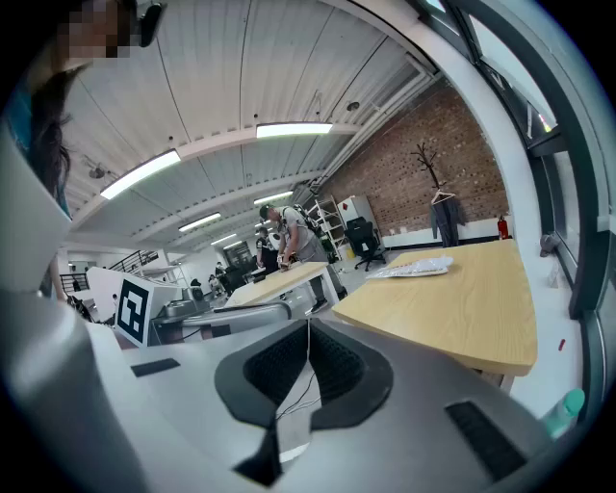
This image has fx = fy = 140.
Prompt: Along the viewing direction, how far away is the bag at pixel (416, 269)? Report lengths in m.
Response: 0.51 m

Prompt: what is distance of the spot at (233, 143) to the camera
Report lengths in m.
Response: 1.71 m

Prompt: How much farther from the camera is the spot at (181, 244) than the spot at (360, 157)? Report lengths in m.
Response: 1.34 m

Prompt: Distance from camera: which is greater, the spot at (285, 176) or the spot at (194, 187)?
Response: the spot at (285, 176)

Prompt: More than 2 m between the camera and the spot at (340, 248)? True or false?
Response: true

Prompt: Give the depth of the spot at (205, 261) relative to the camera. Report lengths in m.
Response: 4.93 m

Prompt: Taking depth into account, what's the distance between the spot at (233, 143) and the bag at pixel (416, 269)? Report lengths in m.
Response: 2.53 m

